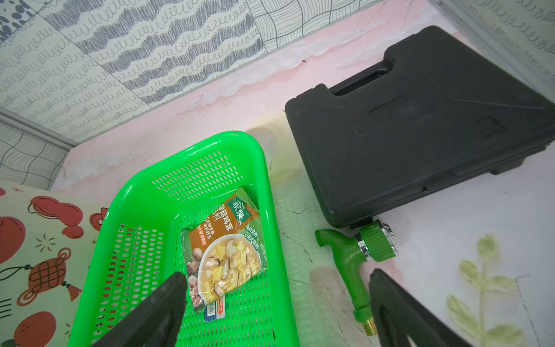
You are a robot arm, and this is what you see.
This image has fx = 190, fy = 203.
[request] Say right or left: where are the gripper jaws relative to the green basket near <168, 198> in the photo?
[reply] right
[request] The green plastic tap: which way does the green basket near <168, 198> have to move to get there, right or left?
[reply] right
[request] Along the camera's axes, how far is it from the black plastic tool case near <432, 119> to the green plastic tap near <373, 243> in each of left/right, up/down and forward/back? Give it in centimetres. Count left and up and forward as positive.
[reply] 6.6, -12.4, -0.3
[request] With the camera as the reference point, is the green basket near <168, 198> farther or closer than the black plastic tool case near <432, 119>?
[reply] farther
